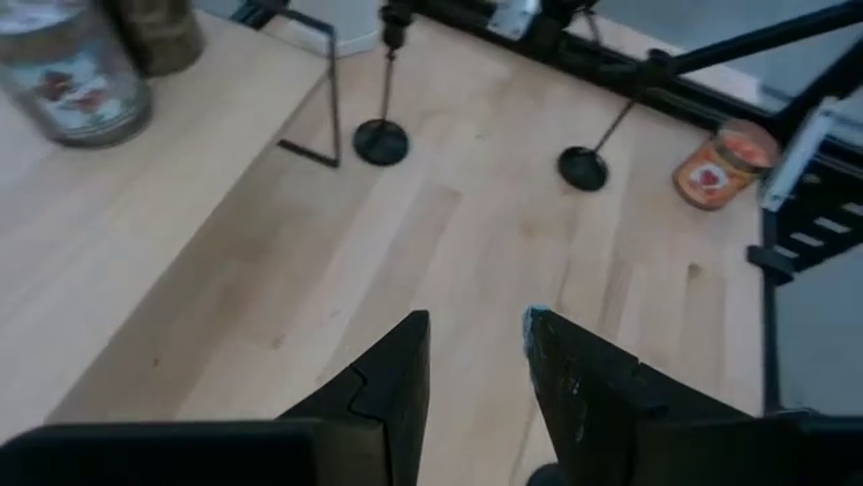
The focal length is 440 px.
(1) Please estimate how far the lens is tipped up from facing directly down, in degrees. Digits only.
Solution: 31
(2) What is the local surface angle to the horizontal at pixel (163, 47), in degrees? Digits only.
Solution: 90
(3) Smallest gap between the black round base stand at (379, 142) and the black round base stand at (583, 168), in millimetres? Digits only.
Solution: 193
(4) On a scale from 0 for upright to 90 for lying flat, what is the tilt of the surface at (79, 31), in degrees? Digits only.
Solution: 2
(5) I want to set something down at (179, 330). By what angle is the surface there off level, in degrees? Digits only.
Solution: 0
